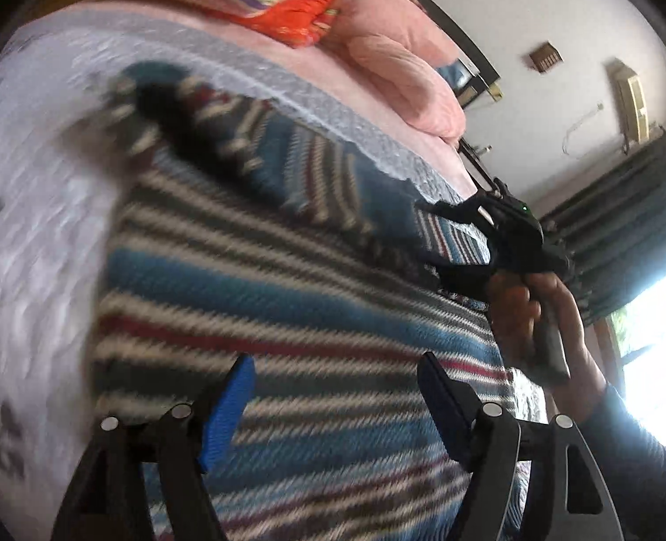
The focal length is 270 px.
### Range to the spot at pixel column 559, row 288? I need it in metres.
Estimated at 0.194 metres.

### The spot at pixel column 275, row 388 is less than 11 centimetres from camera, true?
no

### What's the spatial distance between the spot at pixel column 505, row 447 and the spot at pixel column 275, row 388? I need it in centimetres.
I get 12.5 centimetres.

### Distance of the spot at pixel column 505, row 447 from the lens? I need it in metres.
About 0.050 metres from the camera.

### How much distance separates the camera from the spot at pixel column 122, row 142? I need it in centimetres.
It's about 14.6 centimetres away.

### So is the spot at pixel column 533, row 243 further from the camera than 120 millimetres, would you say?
yes

